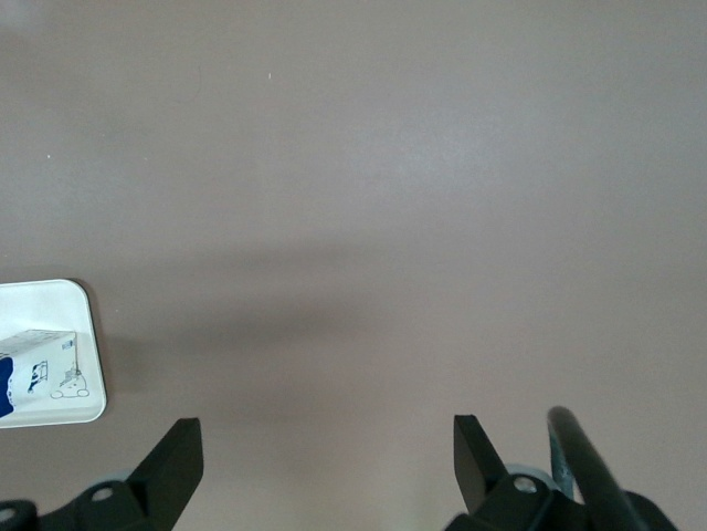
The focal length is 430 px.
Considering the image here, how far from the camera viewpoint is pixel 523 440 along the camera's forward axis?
639 millimetres

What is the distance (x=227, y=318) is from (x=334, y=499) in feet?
1.081

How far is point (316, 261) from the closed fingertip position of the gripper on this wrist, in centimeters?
44.4

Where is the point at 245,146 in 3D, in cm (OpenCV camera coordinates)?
(-14.9, -16.3, 57.7)

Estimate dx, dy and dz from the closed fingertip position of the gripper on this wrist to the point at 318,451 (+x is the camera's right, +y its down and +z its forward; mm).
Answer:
(-46, 221, 486)

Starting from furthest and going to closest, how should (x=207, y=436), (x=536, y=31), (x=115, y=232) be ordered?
(x=207, y=436) → (x=115, y=232) → (x=536, y=31)

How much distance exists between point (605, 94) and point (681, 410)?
46.8 centimetres

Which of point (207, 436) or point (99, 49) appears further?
point (207, 436)

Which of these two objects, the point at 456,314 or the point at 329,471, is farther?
the point at 329,471

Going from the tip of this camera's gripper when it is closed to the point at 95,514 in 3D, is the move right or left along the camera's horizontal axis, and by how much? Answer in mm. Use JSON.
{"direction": "left", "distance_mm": 48}

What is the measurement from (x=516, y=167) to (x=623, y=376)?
344 millimetres

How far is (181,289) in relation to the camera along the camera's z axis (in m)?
0.612

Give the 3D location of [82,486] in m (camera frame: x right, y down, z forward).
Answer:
(-0.432, 0.345, 0.668)

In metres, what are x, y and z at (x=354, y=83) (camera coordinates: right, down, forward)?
(-0.003, -0.241, 0.560)

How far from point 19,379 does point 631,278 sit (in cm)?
81.8

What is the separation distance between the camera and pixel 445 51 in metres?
0.550

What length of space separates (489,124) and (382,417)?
44.2 centimetres

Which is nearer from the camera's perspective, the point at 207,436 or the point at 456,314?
the point at 456,314

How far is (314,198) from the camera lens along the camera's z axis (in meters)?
0.586

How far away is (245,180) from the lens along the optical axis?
1.918ft

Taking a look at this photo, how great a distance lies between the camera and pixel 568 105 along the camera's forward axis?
1.828 feet

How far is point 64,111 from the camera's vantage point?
575 millimetres

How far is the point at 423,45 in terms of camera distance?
550 mm

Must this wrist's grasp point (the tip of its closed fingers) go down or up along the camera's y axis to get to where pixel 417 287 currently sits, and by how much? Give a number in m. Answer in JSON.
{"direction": "up", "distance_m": 0.032}

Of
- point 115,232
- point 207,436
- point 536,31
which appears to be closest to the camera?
point 536,31

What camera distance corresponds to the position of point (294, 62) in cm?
55.8

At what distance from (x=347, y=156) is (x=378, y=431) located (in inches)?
15.92
